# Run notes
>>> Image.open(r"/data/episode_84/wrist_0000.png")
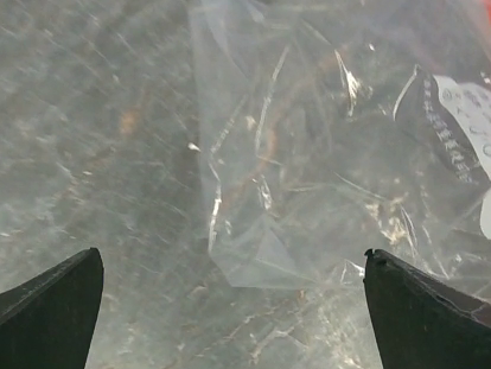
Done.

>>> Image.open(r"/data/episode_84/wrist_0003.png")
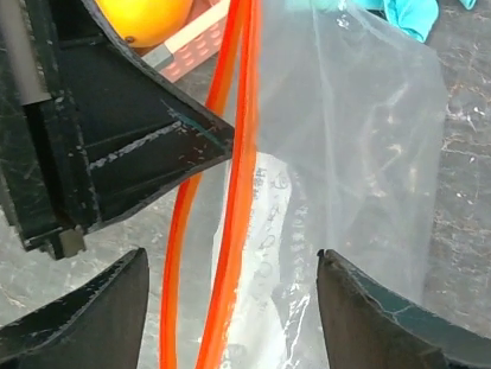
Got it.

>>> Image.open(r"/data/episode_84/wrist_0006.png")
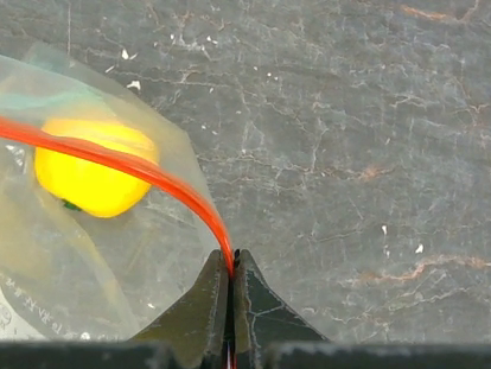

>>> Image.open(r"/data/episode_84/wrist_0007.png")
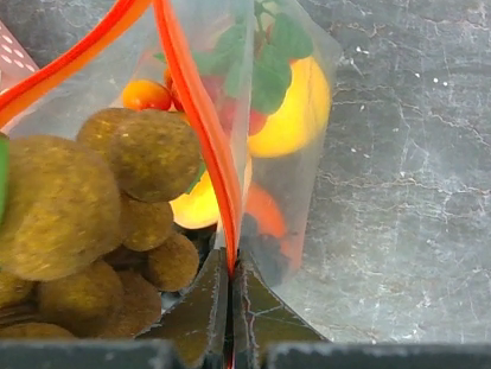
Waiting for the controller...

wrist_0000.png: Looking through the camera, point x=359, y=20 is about 37.0cm away.
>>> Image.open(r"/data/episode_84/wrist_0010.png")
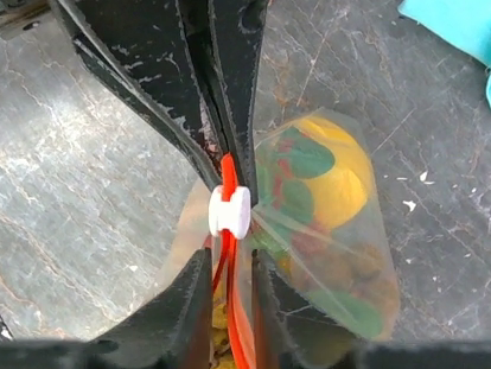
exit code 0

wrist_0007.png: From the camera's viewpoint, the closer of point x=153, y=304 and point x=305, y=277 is point x=153, y=304.
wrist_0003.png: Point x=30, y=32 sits 11.8cm from the camera.
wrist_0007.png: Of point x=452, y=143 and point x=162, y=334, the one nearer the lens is point x=162, y=334.
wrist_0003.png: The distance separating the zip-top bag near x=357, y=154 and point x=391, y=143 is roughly 3.2cm.
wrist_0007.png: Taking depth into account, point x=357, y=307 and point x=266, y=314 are 29.6cm apart.
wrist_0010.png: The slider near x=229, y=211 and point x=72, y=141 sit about 27.1cm from each other.
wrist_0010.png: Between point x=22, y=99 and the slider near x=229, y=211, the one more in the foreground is the slider near x=229, y=211.
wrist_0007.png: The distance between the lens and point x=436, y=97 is 34.7cm.
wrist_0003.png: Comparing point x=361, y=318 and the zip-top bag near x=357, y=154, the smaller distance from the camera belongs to point x=361, y=318.
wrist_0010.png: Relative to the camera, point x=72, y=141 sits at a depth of 37.6cm.
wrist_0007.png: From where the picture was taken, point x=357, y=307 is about 36.5cm away.
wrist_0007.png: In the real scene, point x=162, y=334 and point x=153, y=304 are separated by 5.0cm, point to point.
